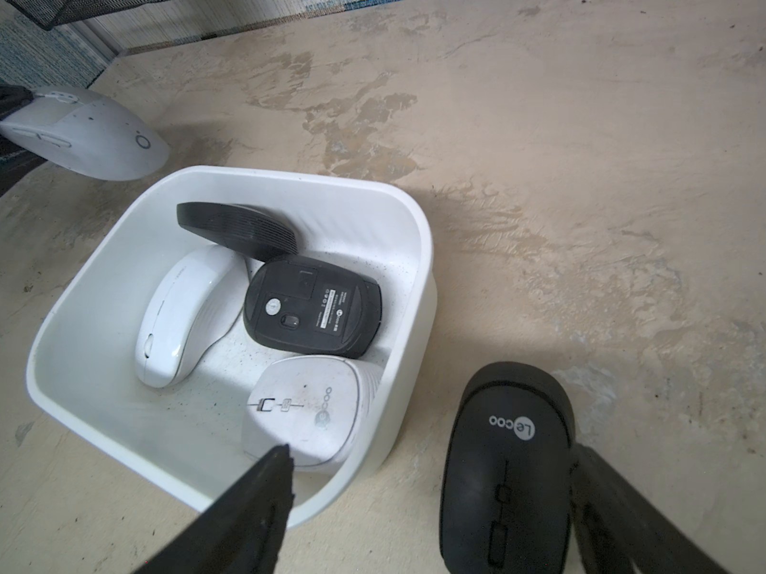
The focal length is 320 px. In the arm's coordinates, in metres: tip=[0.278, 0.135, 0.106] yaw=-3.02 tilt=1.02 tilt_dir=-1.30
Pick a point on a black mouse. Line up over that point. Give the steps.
Black mouse: at (504, 515)
Where the gripper would land: (464, 478)
Offset right in the image: about 0.018 m
Offset up in the image: about -0.013 m
Image right, in the arm's axes = (cos(yaw), sin(yaw)) = (cos(-3.02), sin(-3.02)) = (-0.993, -0.121)
Image up, in the arm's axes = (-sin(yaw), cos(yaw)) = (0.121, -0.993)
Move = offset right * image right + offset up * image up = 0.018 * (-0.993, -0.121) + (-0.013) * (0.121, -0.993) = (-0.019, 0.011) m
Target = tip + move = (0.278, 0.135) + (-0.019, 0.011) = (0.259, 0.146) m
Distance to move = sqrt((-0.019)^2 + 0.011^2) = 0.022 m
Lined up before the move (within 0.02 m)? 0.022 >= 0.02, so no
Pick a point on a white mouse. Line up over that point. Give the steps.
White mouse: at (197, 300)
Where the gripper would land: (464, 478)
Offset right in the image: about -0.189 m
Offset up in the image: about 0.104 m
Image right, in the arm's axes = (cos(yaw), sin(yaw)) = (cos(-3.02), sin(-3.02)) = (-0.993, -0.121)
Image up, in the arm's axes = (-sin(yaw), cos(yaw)) = (0.121, -0.993)
Move = offset right * image right + offset up * image up = -0.189 * (-0.993, -0.121) + 0.104 * (0.121, -0.993) = (0.200, -0.080) m
Target = tip + move = (0.278, 0.135) + (0.200, -0.080) = (0.478, 0.055) m
Distance to move = sqrt(0.200^2 + (-0.080)^2) = 0.215 m
Lined up before the move (within 0.02 m)? 0.215 >= 0.02, so no
